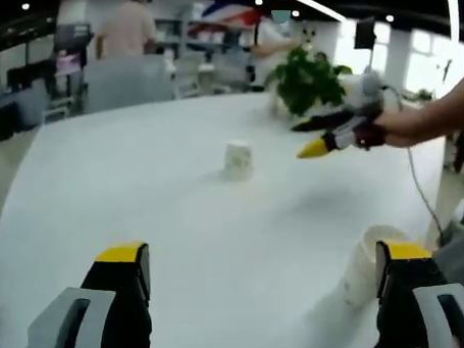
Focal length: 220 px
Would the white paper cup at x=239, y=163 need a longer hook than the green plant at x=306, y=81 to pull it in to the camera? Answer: no
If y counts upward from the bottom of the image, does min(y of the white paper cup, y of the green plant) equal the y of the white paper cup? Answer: yes
